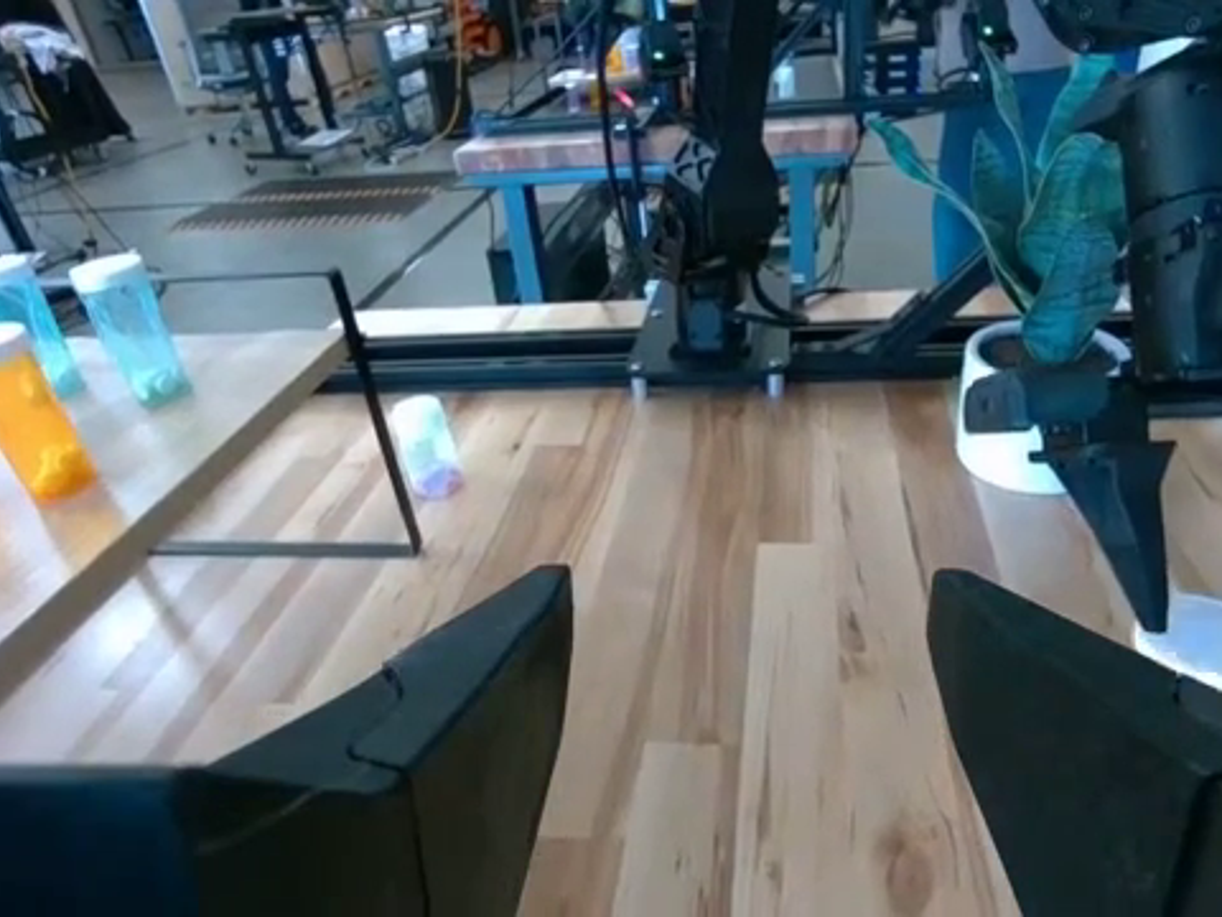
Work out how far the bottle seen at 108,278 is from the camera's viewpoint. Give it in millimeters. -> 350
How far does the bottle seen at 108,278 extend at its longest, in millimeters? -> 66
